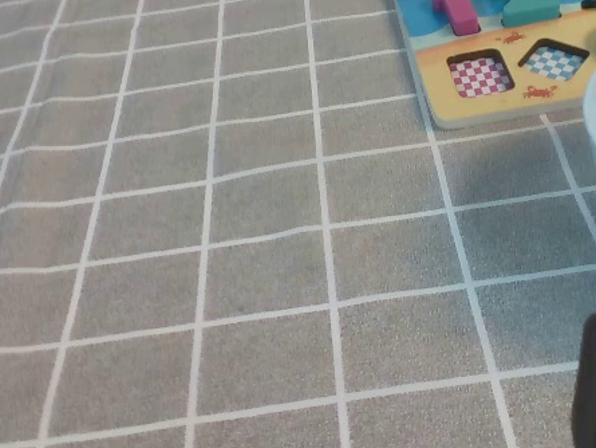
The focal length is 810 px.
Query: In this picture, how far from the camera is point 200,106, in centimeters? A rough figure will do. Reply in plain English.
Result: Point 200,106 is at a depth of 37 centimeters.
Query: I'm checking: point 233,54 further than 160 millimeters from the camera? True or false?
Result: true
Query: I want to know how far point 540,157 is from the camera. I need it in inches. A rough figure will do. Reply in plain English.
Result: Relative to the camera, point 540,157 sits at a depth of 12 inches.
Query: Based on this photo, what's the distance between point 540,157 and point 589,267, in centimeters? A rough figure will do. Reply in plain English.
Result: The direct distance between point 540,157 and point 589,267 works out to 6 centimeters.
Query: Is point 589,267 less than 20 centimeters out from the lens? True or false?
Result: false
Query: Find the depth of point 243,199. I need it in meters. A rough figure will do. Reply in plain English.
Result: The range from the camera to point 243,199 is 0.32 meters.
